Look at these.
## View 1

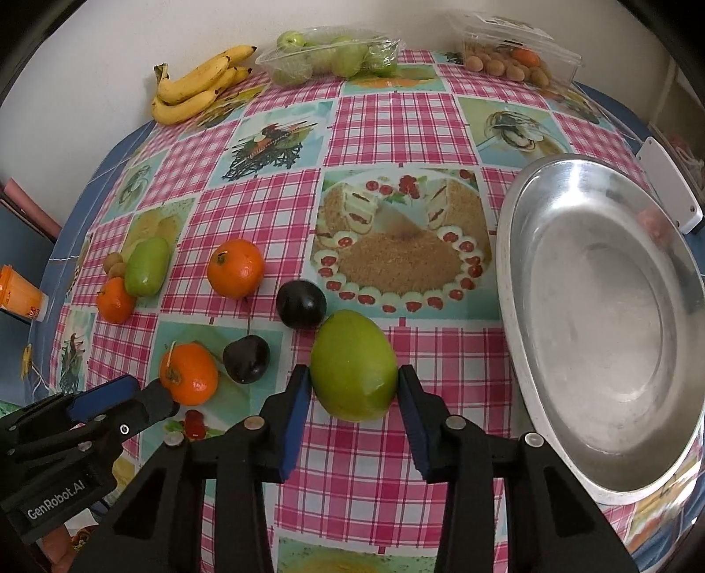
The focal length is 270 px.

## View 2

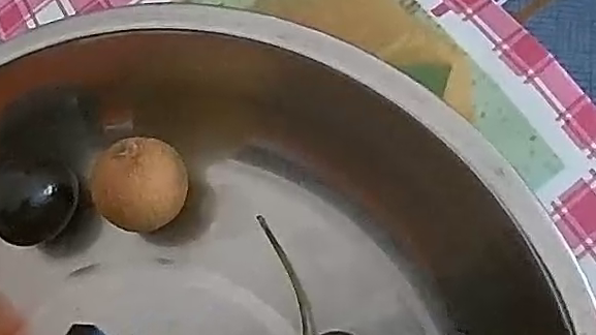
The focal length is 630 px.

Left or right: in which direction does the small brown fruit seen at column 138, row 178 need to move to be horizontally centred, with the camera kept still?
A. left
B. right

B

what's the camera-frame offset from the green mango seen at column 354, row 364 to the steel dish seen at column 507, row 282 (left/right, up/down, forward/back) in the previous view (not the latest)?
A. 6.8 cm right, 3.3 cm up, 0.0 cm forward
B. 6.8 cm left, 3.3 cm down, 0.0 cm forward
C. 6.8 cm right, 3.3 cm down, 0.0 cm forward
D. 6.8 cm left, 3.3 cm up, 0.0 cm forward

A

